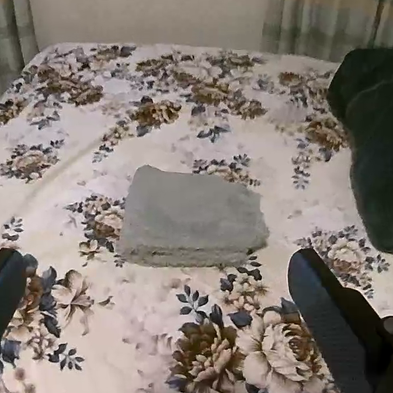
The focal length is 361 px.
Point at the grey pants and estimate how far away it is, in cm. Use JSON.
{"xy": [192, 218], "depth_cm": 81.6}
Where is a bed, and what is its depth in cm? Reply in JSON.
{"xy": [94, 339], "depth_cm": 58.9}
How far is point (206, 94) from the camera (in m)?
1.23
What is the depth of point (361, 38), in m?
1.51
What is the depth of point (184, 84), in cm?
128.3
